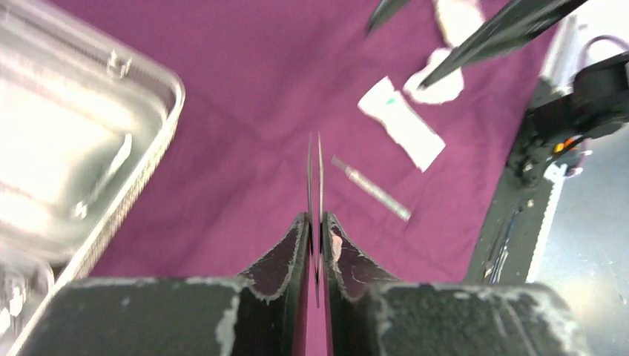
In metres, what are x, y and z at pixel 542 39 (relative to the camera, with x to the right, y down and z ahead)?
(0.406, -0.254, 0.579)

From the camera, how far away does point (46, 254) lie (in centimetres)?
25.4

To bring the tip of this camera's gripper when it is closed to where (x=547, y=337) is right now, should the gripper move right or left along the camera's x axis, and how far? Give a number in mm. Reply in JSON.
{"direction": "right", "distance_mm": 24}

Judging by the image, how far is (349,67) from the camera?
1.409 ft

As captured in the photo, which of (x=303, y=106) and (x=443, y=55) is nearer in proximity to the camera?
(x=303, y=106)

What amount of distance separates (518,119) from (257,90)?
1.358ft

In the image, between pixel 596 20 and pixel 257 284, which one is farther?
pixel 596 20

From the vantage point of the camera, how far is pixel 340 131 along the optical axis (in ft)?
1.32

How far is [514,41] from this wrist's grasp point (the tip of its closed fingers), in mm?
161

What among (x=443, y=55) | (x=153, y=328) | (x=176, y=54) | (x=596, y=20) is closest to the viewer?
(x=153, y=328)

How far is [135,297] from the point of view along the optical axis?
33mm

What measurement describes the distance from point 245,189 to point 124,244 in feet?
0.41

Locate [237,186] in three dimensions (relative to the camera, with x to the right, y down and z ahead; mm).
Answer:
(-89, 8, 347)

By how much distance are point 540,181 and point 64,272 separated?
0.60 metres

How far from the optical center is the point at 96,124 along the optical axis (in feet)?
1.02

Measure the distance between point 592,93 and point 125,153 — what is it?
0.56m

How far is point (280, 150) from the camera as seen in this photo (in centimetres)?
37.2

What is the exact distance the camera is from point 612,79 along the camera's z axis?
1.293 ft

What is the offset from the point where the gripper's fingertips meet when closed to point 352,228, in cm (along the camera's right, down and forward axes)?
(4.1, 4.0, 23.2)

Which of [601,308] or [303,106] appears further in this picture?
[601,308]

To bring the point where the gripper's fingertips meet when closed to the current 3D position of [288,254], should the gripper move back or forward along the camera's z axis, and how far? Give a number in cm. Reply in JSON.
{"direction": "back", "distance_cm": 5.5}

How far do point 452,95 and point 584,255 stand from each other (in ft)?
1.09

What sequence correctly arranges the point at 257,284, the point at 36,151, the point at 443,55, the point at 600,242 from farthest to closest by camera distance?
the point at 600,242 > the point at 443,55 > the point at 36,151 > the point at 257,284

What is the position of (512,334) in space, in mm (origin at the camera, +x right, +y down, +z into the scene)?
(18, 15, 30)

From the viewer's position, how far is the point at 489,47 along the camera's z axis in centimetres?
18.4

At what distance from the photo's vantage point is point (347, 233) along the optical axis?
1.240ft

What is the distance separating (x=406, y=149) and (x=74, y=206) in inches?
14.63
